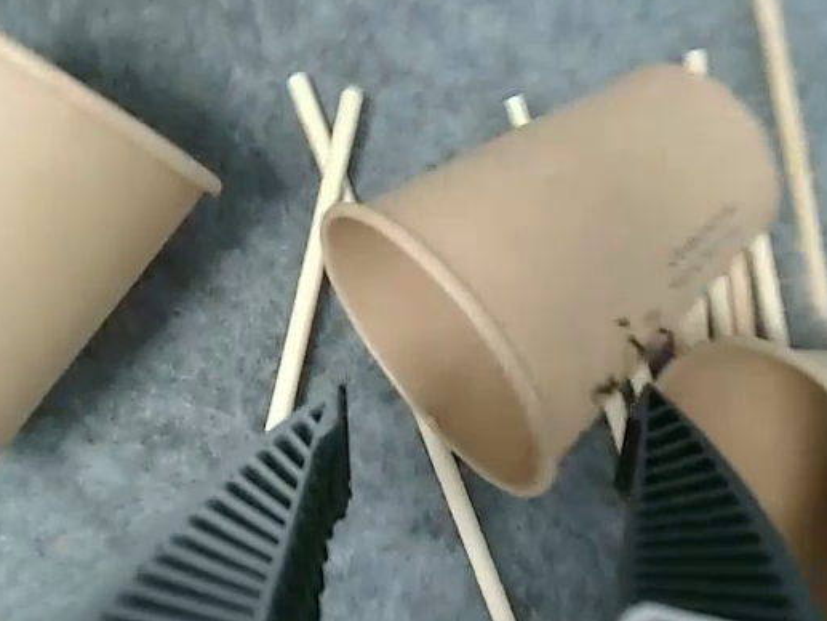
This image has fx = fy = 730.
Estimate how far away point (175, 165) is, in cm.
12.9
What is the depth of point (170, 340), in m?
0.19
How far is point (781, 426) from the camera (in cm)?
20.9
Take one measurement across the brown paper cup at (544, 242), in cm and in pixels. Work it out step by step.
Actual size ≈ 10.7 cm
Endpoints: (400, 387), (708, 80)
Size in pixels = √((708 - 400)² + (387 - 80)²) = 435 px
